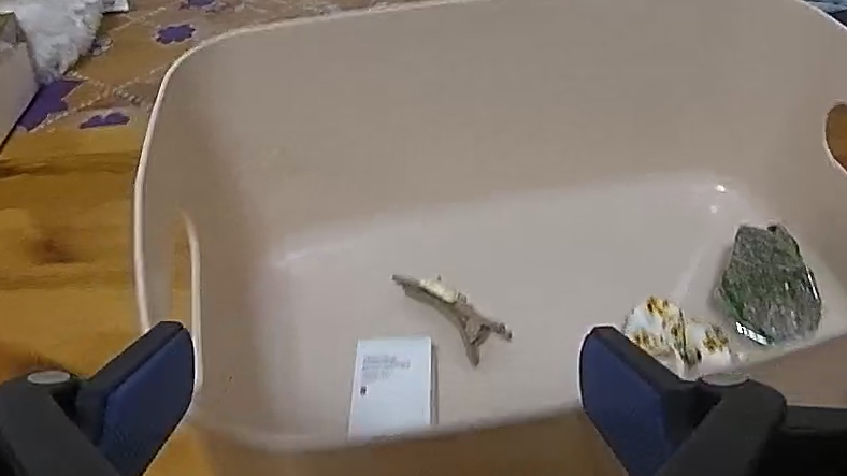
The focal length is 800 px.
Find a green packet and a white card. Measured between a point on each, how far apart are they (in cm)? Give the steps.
Green packet: at (769, 284), depth ≈ 32.5 cm
White card: at (390, 388), depth ≈ 30.1 cm
Offset across the image ≈ 17.1 cm
Depth offset = 32.5 − 30.1 = 2.4 cm
Distance = √(offset across the image² + depth offset²) = √(17.1² + 2.4²) = 17.3 cm
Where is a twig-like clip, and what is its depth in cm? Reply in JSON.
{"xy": [455, 307], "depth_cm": 34.3}
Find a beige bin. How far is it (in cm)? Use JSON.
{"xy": [603, 45], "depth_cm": 36.3}
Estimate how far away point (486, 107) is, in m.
0.368
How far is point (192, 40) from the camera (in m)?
0.576
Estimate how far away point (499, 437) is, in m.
0.173
